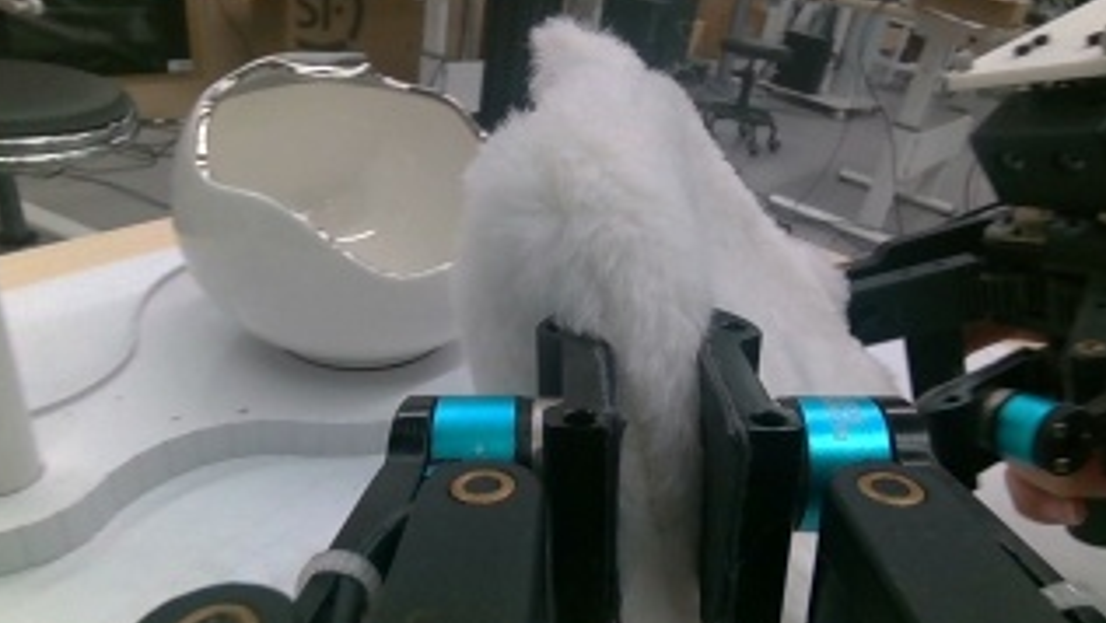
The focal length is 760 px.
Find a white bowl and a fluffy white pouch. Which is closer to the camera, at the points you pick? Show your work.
White bowl: pixel (323, 148), depth ≈ 32.9 cm
Fluffy white pouch: pixel (621, 236), depth ≈ 10.7 cm
Compare the depths: 10.7 < 32.9
Closer to the camera: fluffy white pouch
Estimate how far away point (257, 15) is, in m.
2.385
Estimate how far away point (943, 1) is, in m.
2.999
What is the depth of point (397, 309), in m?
0.268
